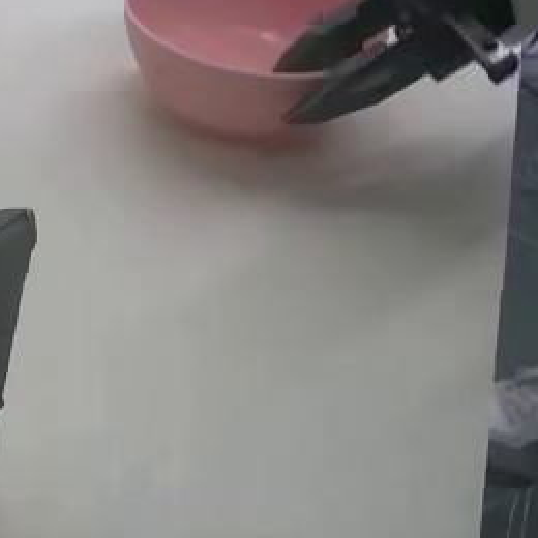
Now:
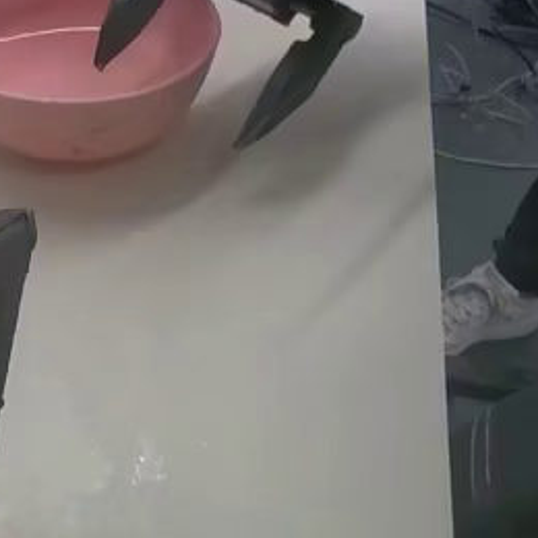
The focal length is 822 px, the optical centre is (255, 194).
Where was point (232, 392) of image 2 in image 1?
[272, 412]
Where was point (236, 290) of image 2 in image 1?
[292, 314]
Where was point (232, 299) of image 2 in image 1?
[286, 322]
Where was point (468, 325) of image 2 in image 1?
[532, 419]
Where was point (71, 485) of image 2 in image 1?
[95, 476]
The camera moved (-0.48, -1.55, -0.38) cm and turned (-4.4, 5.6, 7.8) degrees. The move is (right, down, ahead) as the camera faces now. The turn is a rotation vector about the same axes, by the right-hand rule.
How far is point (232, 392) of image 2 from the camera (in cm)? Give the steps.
Same point in image 1: (272, 412)
Lens distortion: small
With the camera's turn undone = (272, 412) rotated by (4.4, -5.6, -7.8) degrees = (217, 347)
Parallax in y = 347 - 392 = -45 px
Pixels from centre = 347 - 194 = 153 px
Depth = (focal length · move down - pixels from centre · move ahead) / parallax = (822 · (-1.55) - 153 · (-0.38)) / (-45) = (-1274.1 - (-58.14)) / (-45) = -1215.96 / (-45) = 27.0 cm
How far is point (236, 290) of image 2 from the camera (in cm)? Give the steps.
Same point in image 1: (292, 314)
Lens distortion: small
With the camera's turn undone = (292, 314) rotated by (4.4, -5.6, -7.8) degrees = (223, 250)
Parallax in y = 250 - 290 = -40 px
Pixels from centre = 250 - 194 = 56 px
Depth = (focal length · move down - pixels from centre · move ahead) / parallax = (822 · (-1.55) - 56 · (-0.38)) / (-40) = (-1274.1 - (-21.28)) / (-40) = -1252.82 / (-40) = 31.3 cm
